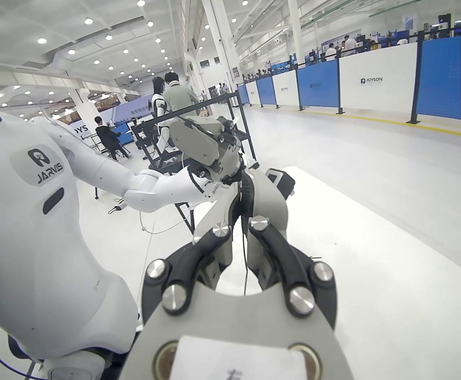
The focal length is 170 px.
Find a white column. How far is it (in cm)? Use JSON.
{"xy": [215, 11], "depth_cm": 380.5}
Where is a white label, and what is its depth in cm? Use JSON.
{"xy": [200, 359], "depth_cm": 4.4}
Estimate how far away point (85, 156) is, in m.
0.379
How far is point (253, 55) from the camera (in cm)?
609.8
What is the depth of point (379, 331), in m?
0.314
